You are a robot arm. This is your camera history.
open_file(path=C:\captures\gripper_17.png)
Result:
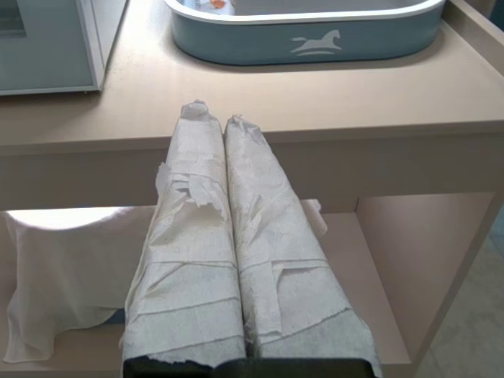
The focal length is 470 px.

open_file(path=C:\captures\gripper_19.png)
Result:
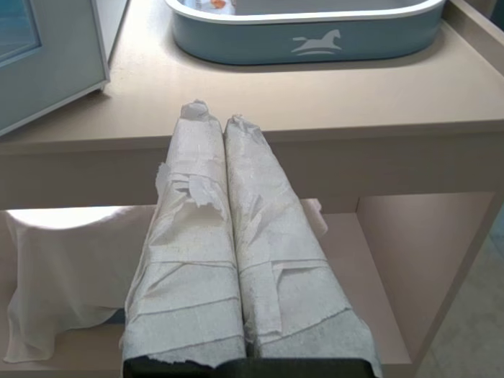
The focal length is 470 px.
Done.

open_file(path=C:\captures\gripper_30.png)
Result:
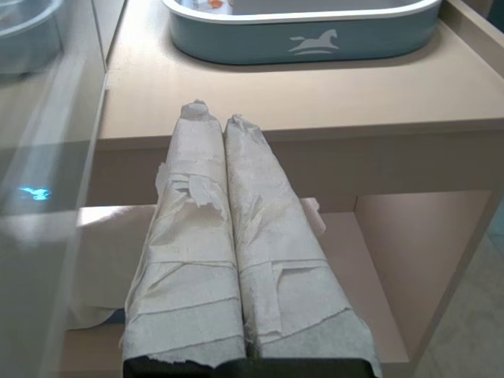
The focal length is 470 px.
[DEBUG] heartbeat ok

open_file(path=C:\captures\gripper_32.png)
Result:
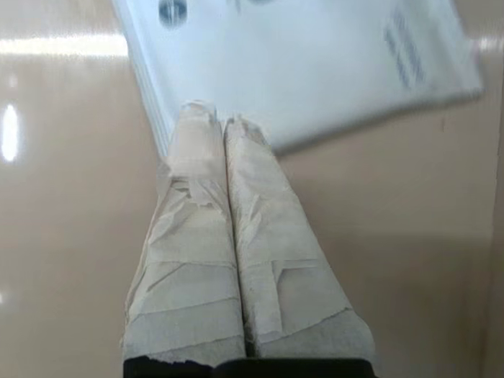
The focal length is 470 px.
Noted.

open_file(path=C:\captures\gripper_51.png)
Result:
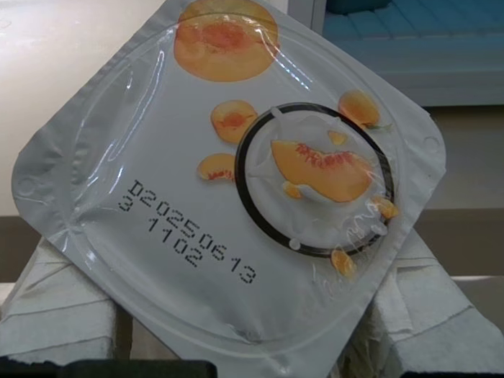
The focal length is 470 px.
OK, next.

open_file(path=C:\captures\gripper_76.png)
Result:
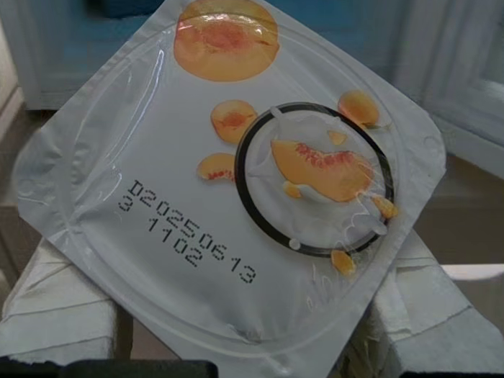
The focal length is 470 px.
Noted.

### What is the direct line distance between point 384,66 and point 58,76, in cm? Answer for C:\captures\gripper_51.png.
36 cm

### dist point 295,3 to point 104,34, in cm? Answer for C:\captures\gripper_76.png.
22 cm

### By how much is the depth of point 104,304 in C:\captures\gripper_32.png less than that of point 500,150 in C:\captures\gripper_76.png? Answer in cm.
17 cm

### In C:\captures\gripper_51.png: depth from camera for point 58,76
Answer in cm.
53 cm

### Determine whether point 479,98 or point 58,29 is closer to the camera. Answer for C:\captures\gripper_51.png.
Point 479,98

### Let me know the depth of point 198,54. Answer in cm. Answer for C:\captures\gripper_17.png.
56 cm

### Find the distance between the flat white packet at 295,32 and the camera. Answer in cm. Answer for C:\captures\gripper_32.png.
19 cm

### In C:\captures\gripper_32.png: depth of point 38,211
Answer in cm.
20 cm

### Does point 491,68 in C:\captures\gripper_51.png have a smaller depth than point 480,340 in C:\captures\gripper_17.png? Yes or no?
Yes

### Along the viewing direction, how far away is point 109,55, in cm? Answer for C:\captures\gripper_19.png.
56 cm

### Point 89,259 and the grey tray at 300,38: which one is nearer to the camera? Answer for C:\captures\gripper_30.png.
The grey tray at 300,38

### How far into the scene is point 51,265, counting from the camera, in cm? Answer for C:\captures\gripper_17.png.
72 cm

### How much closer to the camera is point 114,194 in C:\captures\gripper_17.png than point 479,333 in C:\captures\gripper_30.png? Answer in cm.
85 cm

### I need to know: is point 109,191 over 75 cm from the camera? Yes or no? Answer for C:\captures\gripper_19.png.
No

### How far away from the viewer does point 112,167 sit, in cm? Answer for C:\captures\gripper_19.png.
47 cm

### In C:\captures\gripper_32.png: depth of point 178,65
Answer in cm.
19 cm

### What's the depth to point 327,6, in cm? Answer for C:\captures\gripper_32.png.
18 cm

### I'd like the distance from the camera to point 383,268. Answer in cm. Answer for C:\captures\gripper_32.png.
19 cm

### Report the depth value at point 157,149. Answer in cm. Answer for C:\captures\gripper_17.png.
46 cm

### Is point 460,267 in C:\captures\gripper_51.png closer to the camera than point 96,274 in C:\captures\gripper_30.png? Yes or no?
Yes

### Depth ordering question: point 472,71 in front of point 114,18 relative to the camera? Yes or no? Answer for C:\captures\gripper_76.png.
Yes

